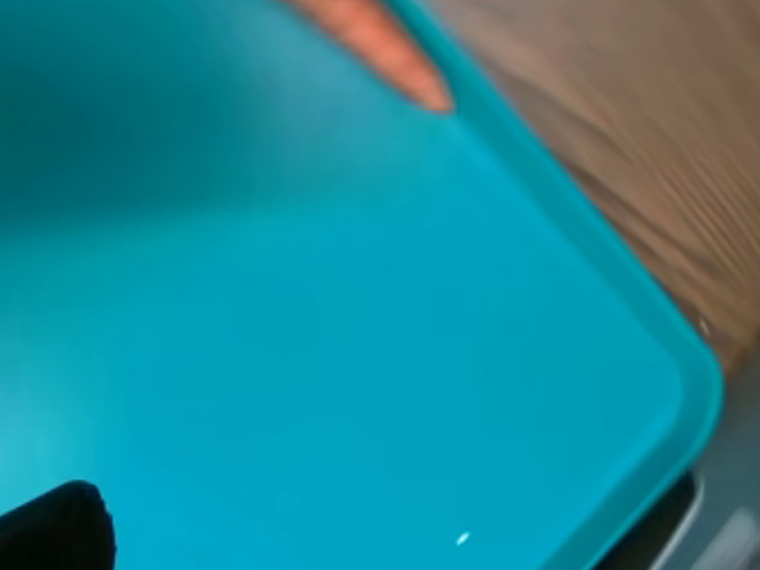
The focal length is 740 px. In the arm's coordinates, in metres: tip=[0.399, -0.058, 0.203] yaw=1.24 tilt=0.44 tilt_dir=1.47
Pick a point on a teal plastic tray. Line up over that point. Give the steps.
Teal plastic tray: at (140, 266)
Where the gripper would land: (226, 180)
Gap right in the image ≈ -0.033 m
Gap up in the image ≈ -0.029 m
Image right, in the arm's axes = (cos(yaw), sin(yaw)) = (cos(1.24), sin(1.24)) = (0.325, 0.946)
Image up, in the arm's axes = (-sin(yaw), cos(yaw)) = (-0.946, 0.325)
Move = gap right × image right + gap up × image up = -0.033 × (0.325, 0.946) + (-0.029) × (-0.946, 0.325) = (0.017, -0.041) m
Target = tip + move = (0.399, -0.058) + (0.017, -0.041) = (0.416, -0.099) m
Length of the move = √(0.017² + (-0.041)²) = 0.044 m
Already lined up (within 0.02 m)? 0.044 ≥ 0.02, so no
